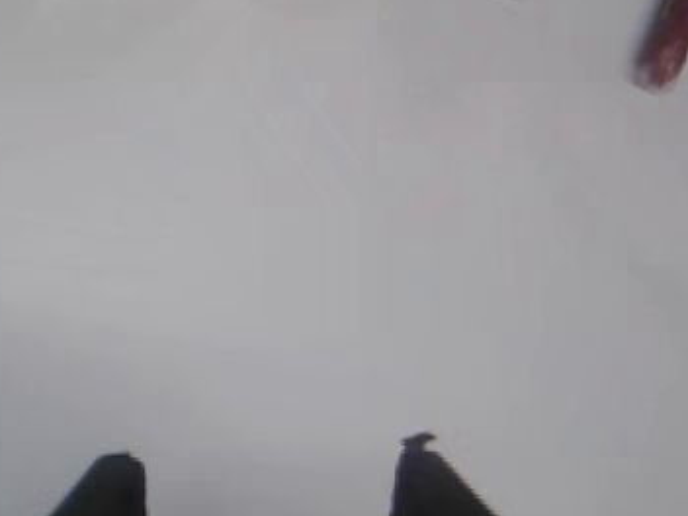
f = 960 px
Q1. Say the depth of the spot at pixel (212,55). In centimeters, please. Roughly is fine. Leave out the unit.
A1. 32

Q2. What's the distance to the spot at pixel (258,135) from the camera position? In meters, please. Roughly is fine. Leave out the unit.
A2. 0.33

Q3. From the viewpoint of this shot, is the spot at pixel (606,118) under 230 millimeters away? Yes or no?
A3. no

